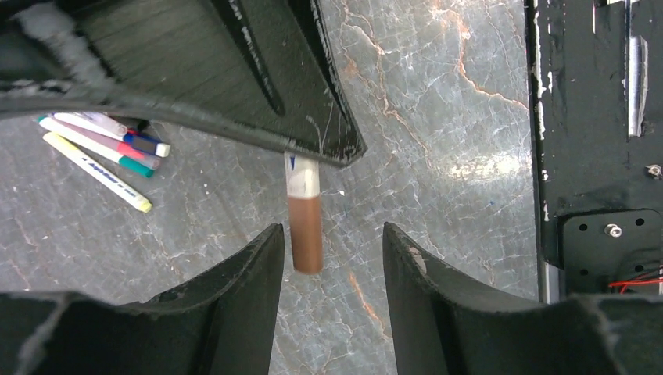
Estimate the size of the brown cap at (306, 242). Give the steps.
Physical span ≈ 2.9 cm
Edge pixels: (304, 198), (308, 273)
Apparent span = sqrt((308 - 304)^2 + (273 - 198)^2) = 75 px
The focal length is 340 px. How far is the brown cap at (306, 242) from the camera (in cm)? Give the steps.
Distance from the camera = focal length * physical span / apparent span = 340 * 2.9 / 75 = 13.1 cm
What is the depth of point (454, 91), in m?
0.27
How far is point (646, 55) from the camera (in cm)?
24.3
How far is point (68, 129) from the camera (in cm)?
32.3
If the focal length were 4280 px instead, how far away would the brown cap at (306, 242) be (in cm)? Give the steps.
Distance from the camera = focal length * physical span / apparent span = 4280 * 2.9 / 75 = 165.5 cm
